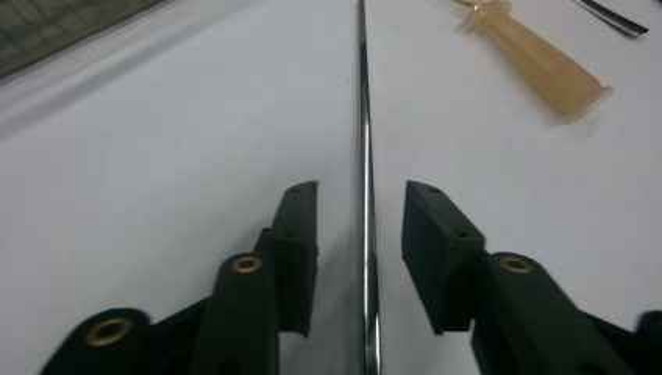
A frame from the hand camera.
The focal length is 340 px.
Based on this photo, what's the distance between the spot at (119, 211) and the spot at (559, 266)? [cm] Round it. Just the number.
Answer:
17
The spot at (313, 321) — depth? [cm] Round it. Just the number.
Answer:
11
Which has the lower depth value, the spot at (556, 42) or the spot at (472, 153)?
Answer:
spot at (472, 153)
How far from the camera would you say the spot at (572, 244) is? [cm] Round it. Just the number.
Answer:
13
From the viewpoint of this shot, is the spot at (453, 249) under 4cm away? Return a boolean.
Answer:
false
Tell me how far it is between the spot at (313, 321) and the spot at (556, 42). [cm] Round it. Just the number.
Answer:
20
how far away is the spot at (472, 153) from the spot at (572, 244)
[cm] Round it. Just the number.
Answer:
5
Find the distance between the spot at (559, 266) and the camera. [cm] Round it. Just the number.
Answer:
13
